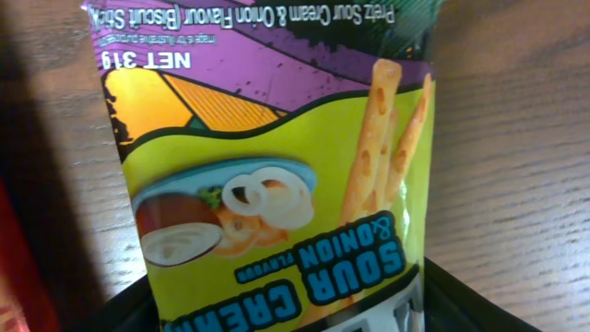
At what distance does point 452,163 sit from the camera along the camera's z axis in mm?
103

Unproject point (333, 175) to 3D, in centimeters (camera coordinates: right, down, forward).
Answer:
(0.8, 0.2, 6.1)

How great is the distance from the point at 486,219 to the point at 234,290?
0.09m

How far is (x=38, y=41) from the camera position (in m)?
0.09

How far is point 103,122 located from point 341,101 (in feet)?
0.25

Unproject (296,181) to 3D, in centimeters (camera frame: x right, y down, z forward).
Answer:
(0.1, 0.3, 6.1)

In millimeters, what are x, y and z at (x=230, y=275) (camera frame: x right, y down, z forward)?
(-13, 23, 61)

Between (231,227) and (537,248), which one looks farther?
(537,248)

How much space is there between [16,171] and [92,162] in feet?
0.08

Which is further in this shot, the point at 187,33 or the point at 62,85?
the point at 62,85

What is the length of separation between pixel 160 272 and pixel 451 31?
10.6cm

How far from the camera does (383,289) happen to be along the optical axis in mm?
63

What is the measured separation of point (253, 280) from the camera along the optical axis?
6.1 cm

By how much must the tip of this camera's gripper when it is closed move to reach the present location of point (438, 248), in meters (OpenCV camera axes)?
(0.053, -0.004, 0.013)

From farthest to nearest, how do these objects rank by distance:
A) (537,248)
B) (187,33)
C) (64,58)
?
(537,248)
(64,58)
(187,33)

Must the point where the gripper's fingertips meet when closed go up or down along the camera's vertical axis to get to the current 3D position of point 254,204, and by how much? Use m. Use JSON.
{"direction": "up", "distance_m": 0.027}

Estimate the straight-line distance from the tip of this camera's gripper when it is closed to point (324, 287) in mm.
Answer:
35

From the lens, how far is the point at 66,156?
9.3cm

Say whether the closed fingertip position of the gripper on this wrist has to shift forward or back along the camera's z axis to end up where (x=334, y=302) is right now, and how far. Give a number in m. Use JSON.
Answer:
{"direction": "back", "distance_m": 0.033}

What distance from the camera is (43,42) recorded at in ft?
0.29

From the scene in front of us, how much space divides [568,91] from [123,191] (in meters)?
0.15

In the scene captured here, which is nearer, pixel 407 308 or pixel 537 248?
pixel 407 308

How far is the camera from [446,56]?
3.78 inches

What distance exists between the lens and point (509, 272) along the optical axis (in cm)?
11.1

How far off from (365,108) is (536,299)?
0.11m

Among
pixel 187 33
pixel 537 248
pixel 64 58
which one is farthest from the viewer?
pixel 537 248

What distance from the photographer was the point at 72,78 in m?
0.09
